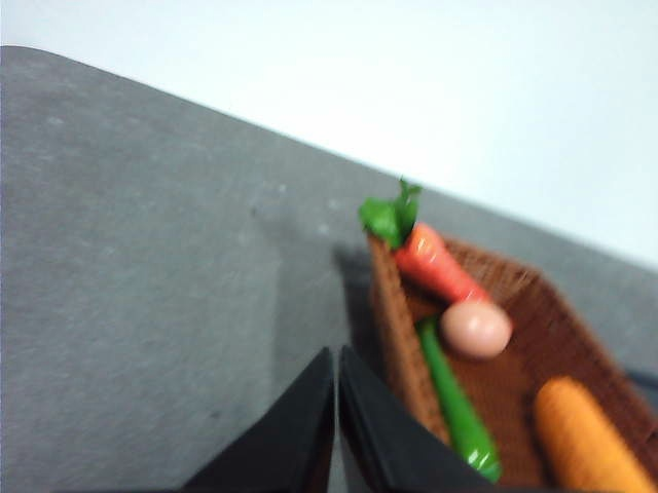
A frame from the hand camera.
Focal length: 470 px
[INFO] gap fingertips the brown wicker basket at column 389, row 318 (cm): 19
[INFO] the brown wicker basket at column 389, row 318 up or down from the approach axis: down
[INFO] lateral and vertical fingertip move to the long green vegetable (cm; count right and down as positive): 7, 12
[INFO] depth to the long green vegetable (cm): 28
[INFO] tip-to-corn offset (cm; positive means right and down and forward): 16, 15, 13
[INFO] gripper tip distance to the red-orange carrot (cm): 29
